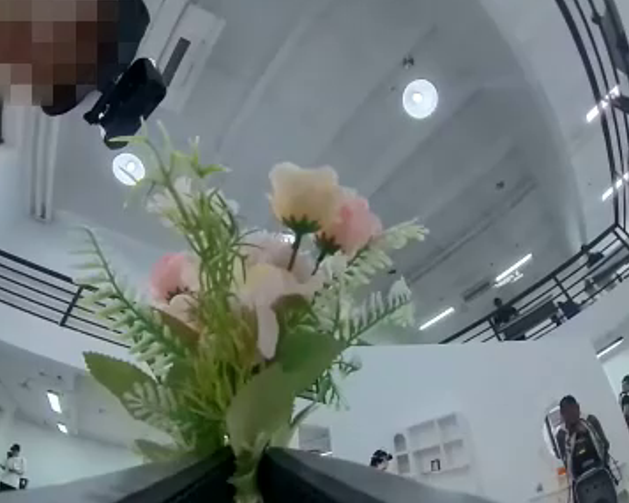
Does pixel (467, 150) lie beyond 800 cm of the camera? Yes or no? No
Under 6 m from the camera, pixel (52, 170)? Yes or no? Yes
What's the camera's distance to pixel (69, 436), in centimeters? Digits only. 315.0
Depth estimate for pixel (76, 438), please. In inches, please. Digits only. 127.2
